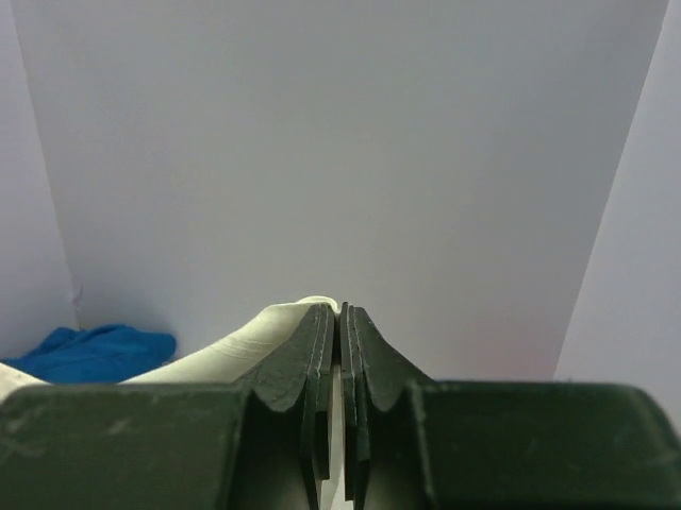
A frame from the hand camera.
Can you tell how far the spot at pixel <185, 140> is from the camera?

About 0.876 metres.

Tell me the distance between the camera and the spot at pixel <347, 147>.

It's 0.799 metres away.

How far apart are the spot at pixel <584, 239> and the spot at pixel <521, 379> in real space, point to point?

Best guess: 0.324 metres.

